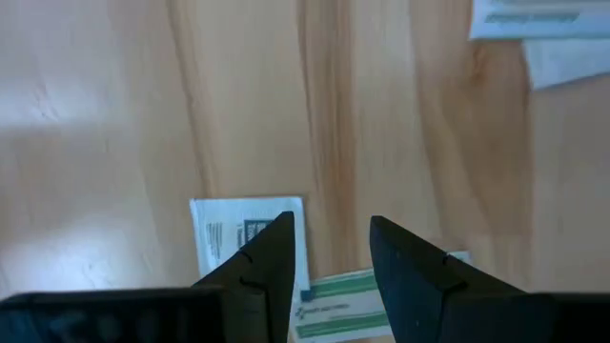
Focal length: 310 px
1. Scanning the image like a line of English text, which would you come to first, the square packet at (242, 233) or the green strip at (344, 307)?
The square packet.
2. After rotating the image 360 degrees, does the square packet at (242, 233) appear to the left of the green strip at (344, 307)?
Yes.
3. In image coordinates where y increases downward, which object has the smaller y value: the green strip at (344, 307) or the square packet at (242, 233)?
The square packet.
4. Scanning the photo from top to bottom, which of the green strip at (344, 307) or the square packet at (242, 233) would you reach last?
The green strip.
